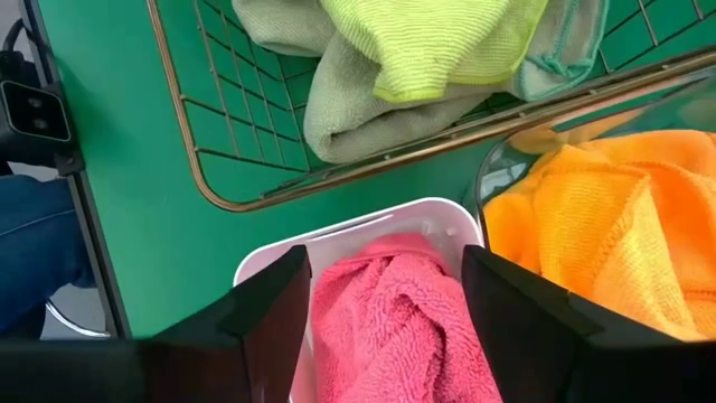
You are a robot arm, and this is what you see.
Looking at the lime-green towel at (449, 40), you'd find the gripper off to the left in this shot.
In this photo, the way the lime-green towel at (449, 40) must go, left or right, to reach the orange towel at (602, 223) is right.
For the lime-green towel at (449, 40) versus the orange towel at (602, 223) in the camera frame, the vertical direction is up.
